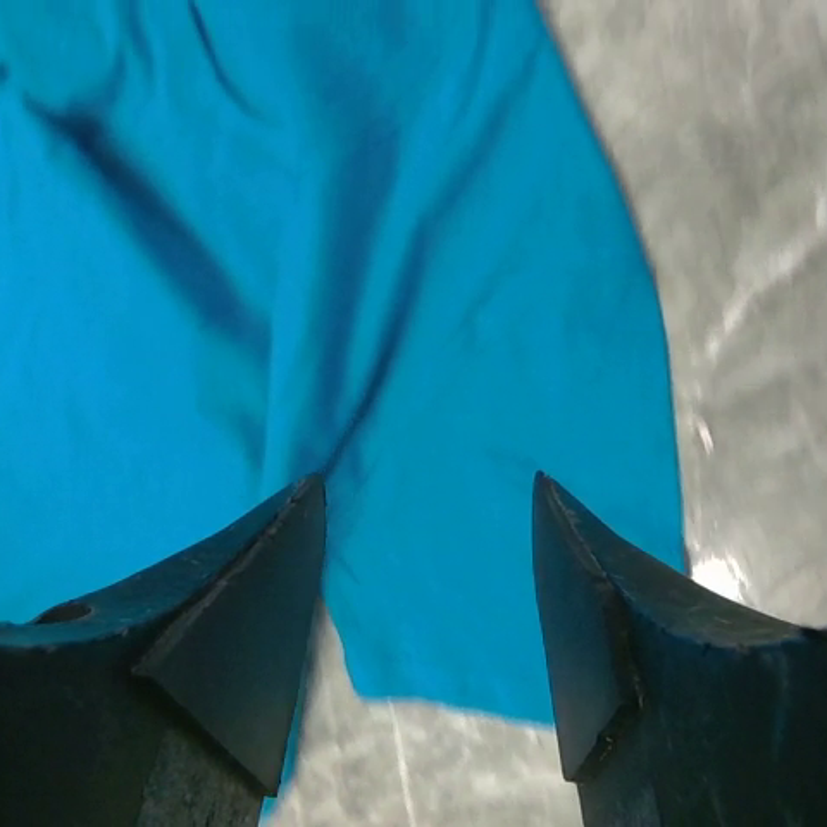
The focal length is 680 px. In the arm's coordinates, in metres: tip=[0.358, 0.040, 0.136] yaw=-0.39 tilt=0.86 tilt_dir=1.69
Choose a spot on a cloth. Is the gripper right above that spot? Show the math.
Cloth: pixel (247, 245)
Going straight down, the gripper lands at: (603, 415)
Gap right in the picture: about -0.175 m
Gap up in the picture: about 0.070 m
Picture right, in the arm's axes = (cos(yaw), sin(yaw)) = (cos(-0.39), sin(-0.39)) = (0.925, -0.380)
Picture up, in the arm's axes = (-sin(yaw), cos(yaw)) = (0.380, 0.925)
Move = gap right * picture right + gap up * picture up = -0.175 * (0.925, -0.380) + 0.070 * (0.380, 0.925) = (-0.135, 0.131) m
New position = tip + move = (0.358, 0.040) + (-0.135, 0.131) = (0.223, 0.171) m
Length of the move = sqrt((-0.135)^2 + 0.131^2) = 0.188 m
Lined up (within 0.02 m)? 0.188 >= 0.02, so no
